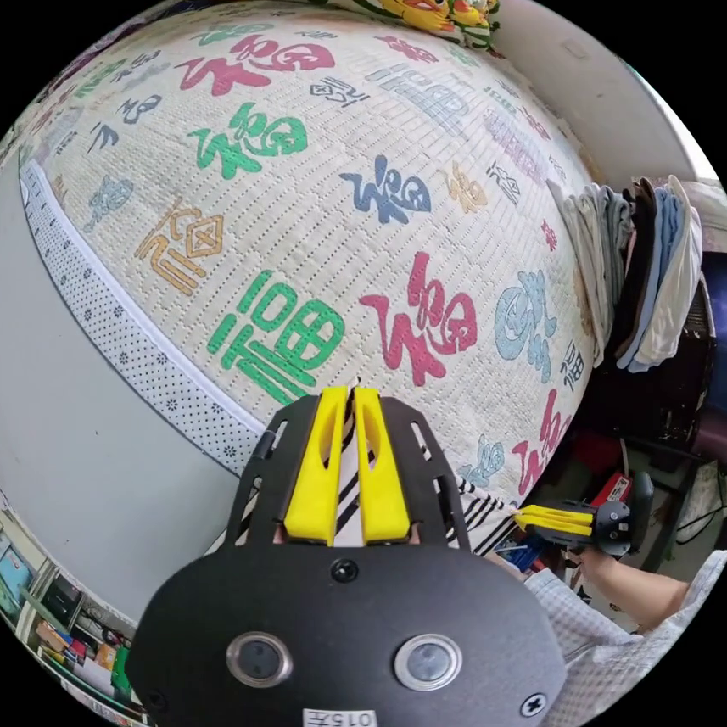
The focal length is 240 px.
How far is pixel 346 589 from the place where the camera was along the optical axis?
3.7 centimetres

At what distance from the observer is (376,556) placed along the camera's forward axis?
4.5 centimetres

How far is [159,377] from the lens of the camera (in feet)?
0.36

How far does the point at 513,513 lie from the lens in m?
0.24

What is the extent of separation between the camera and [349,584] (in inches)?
1.51
